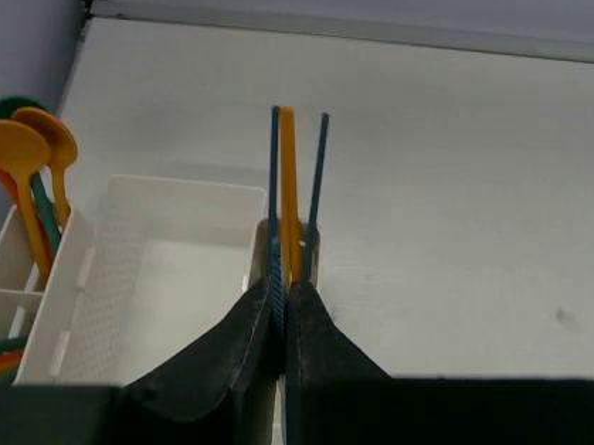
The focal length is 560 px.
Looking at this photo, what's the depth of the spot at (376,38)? 56.5 cm
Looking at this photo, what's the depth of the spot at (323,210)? 49.9 cm
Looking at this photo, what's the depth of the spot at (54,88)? 59.4 cm
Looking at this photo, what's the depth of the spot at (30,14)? 54.5 cm
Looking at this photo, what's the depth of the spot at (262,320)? 11.2 cm
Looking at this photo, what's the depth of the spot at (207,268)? 48.2 cm
